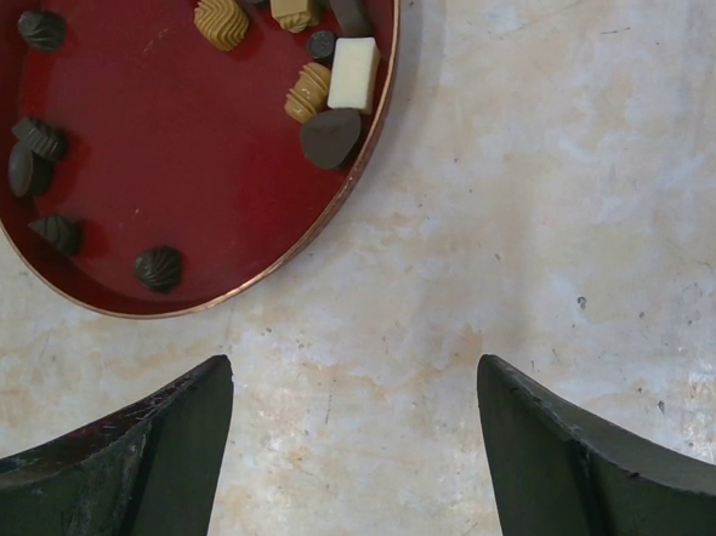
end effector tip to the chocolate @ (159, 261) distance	8.0 inches
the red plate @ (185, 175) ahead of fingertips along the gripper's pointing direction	7.2 inches
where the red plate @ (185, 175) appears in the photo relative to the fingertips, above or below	above
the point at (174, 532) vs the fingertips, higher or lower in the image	lower
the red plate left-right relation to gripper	left
